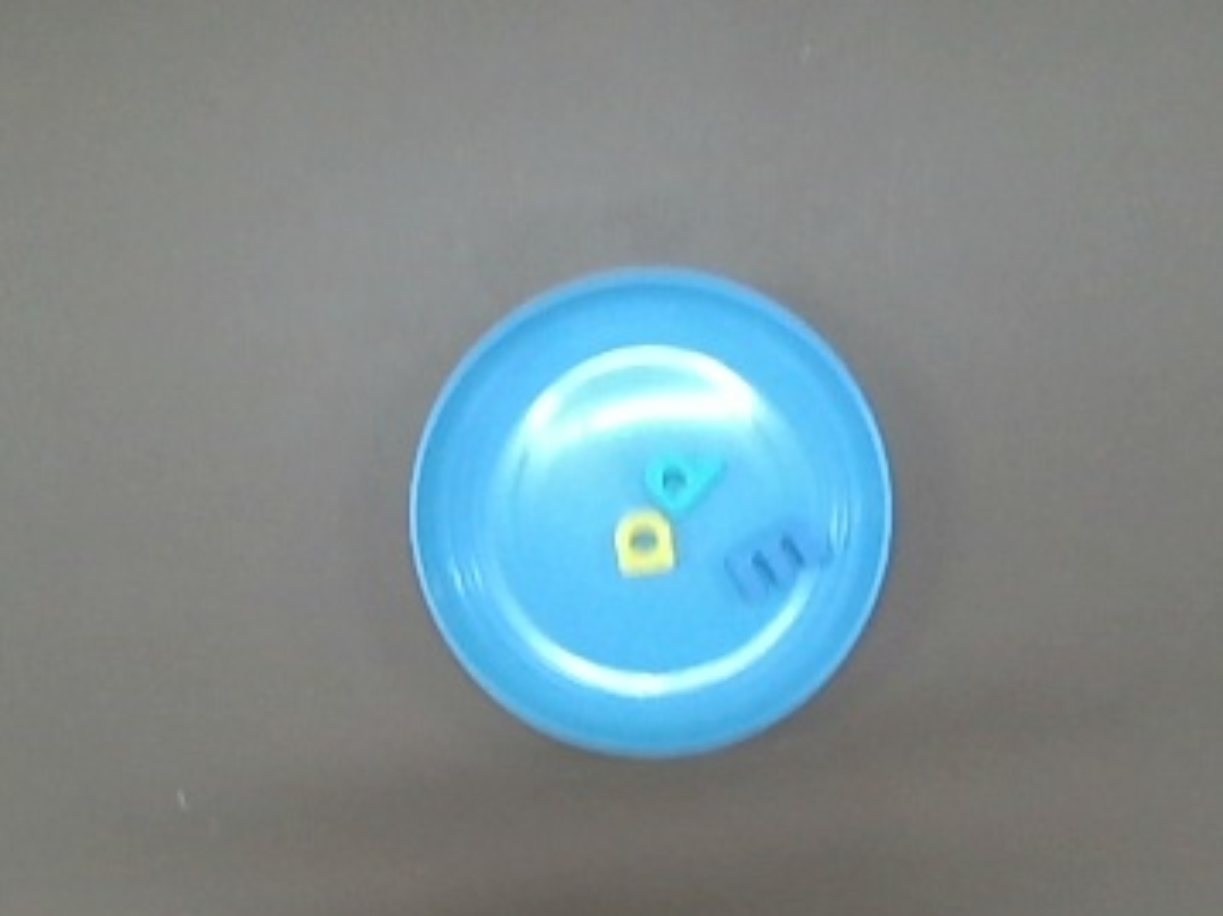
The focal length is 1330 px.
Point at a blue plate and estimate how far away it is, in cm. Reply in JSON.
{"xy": [650, 476], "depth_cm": 55.7}
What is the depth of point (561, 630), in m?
0.563
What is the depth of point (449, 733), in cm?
57.7
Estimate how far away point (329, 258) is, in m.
0.560
